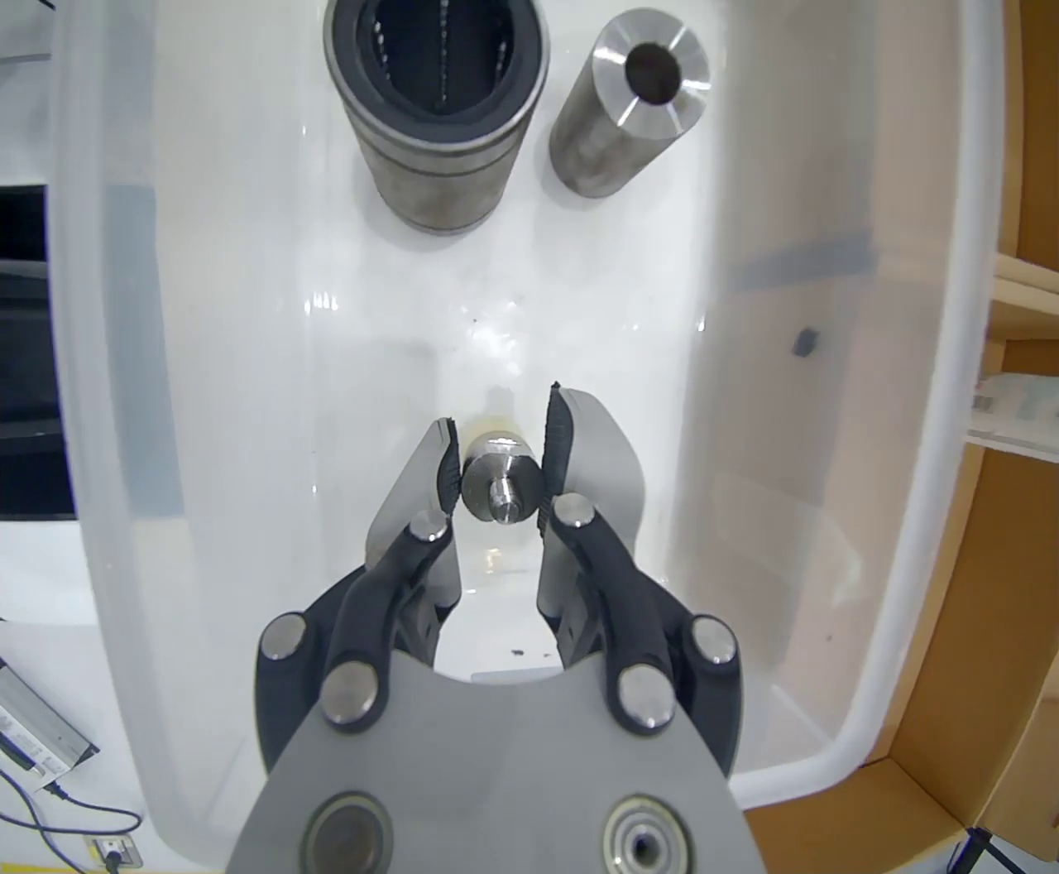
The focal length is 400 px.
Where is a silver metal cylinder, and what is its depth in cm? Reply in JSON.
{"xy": [439, 86], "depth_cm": 11.4}
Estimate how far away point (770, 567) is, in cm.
14.2
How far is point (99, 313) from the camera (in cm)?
6.0
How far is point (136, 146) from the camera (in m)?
0.066
